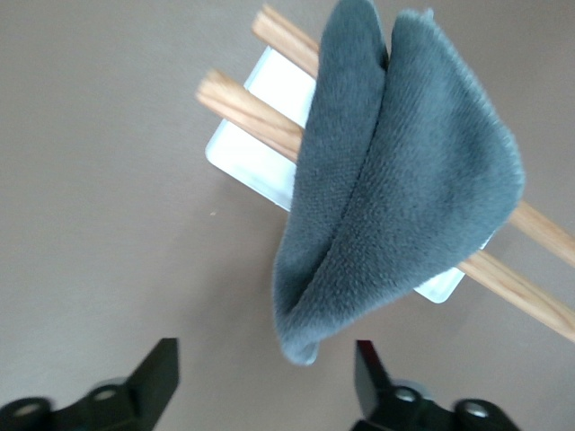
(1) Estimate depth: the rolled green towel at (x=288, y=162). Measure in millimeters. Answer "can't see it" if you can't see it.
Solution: can't see it
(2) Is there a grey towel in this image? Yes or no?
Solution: yes
